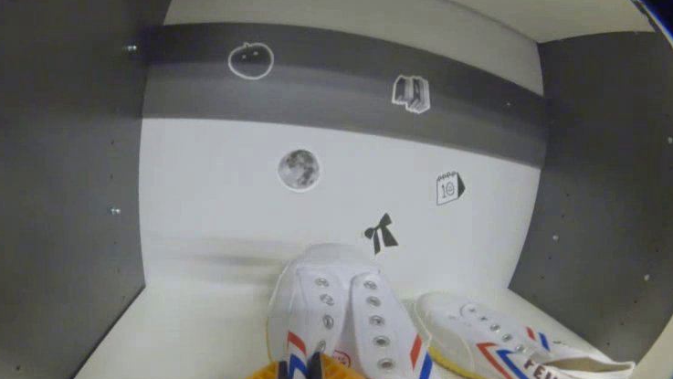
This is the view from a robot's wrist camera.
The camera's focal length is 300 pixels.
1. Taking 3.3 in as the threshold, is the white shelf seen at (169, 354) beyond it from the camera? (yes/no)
Yes
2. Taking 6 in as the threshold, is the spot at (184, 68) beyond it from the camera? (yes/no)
Yes
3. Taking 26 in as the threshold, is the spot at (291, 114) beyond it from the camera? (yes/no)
No
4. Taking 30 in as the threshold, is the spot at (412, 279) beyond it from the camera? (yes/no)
No
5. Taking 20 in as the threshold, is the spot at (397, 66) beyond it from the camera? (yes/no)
No
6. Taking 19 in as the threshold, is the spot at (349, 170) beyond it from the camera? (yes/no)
No
